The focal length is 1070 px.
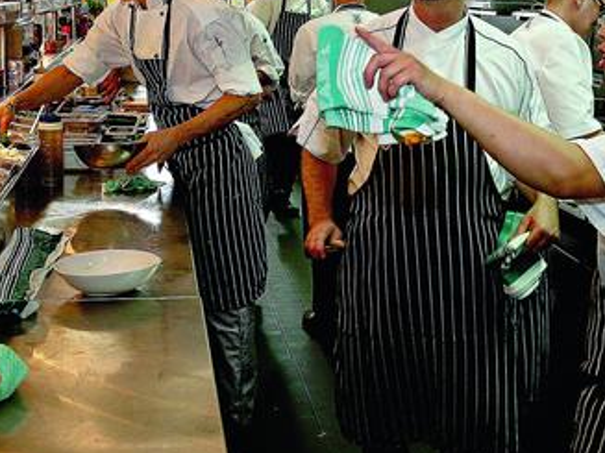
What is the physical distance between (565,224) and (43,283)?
1944mm

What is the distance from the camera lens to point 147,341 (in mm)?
2427

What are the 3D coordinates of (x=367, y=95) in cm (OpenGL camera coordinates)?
(15, 30, -240)

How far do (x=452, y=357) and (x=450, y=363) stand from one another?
16 mm

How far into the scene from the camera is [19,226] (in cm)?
350

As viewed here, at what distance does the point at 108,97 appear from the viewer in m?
6.16

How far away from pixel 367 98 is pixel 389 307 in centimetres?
67

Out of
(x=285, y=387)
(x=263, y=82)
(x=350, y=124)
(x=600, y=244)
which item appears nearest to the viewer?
(x=600, y=244)

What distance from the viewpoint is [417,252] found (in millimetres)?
2787

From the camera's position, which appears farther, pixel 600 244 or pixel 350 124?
pixel 350 124

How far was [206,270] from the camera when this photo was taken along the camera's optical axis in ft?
12.4

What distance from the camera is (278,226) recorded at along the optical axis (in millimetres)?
7567

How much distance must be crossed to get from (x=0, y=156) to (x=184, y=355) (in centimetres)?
180

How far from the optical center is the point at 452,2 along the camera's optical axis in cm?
286

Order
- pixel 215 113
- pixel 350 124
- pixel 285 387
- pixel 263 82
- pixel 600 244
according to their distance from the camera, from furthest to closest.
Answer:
pixel 263 82, pixel 285 387, pixel 215 113, pixel 350 124, pixel 600 244

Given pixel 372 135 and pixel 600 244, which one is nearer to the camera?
pixel 600 244

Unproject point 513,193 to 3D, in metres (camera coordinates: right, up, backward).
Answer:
(0.64, 0.10, -3.22)

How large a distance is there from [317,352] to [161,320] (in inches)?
97.9

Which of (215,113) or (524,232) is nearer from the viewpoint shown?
(524,232)

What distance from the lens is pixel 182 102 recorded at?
3.92 m

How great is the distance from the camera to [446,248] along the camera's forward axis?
2.76m

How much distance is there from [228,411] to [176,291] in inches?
46.7

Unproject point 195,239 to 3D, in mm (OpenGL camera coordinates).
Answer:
(-377, -44, -3813)
